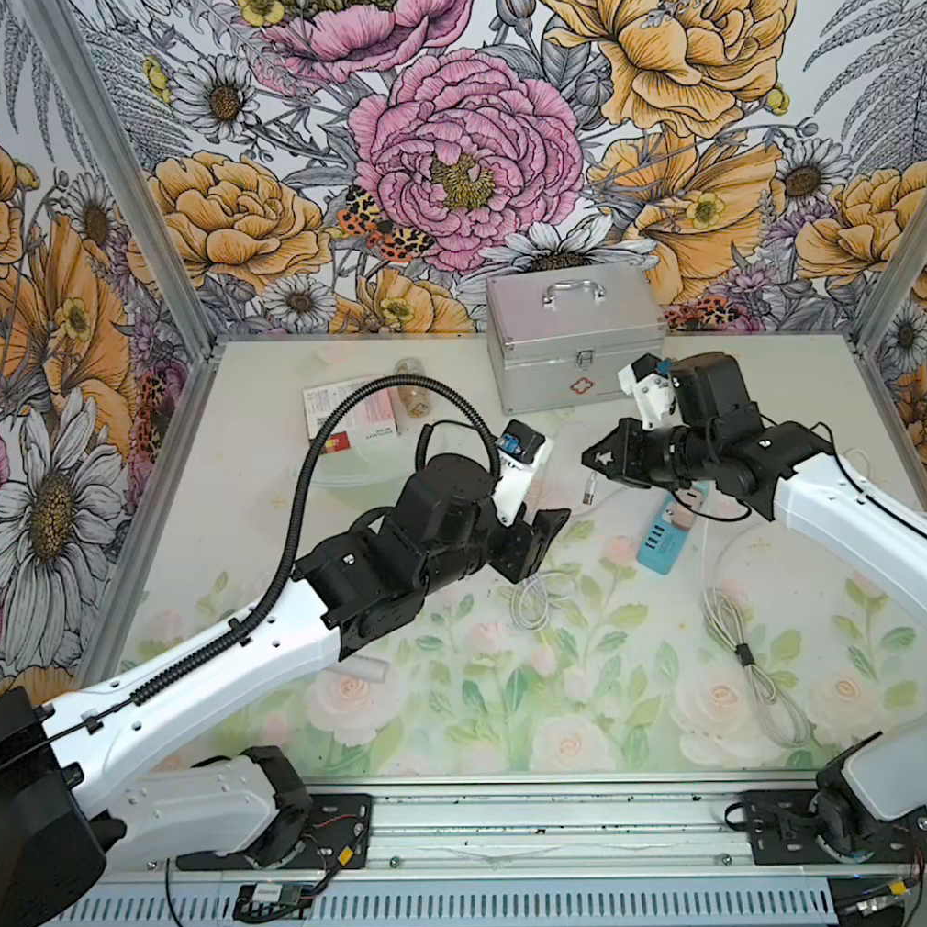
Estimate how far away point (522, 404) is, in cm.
113.9
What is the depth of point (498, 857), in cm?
74.3
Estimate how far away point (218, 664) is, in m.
0.467
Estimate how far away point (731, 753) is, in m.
0.809
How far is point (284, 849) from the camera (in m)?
0.673
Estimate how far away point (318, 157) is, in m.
1.008
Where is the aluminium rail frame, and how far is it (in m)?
(511, 860), 0.743 m
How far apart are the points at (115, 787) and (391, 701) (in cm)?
45.3
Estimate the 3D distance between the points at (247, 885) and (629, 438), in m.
0.613
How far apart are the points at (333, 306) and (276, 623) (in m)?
0.810
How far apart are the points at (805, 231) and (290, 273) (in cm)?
84.2
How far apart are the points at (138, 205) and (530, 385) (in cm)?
64.4
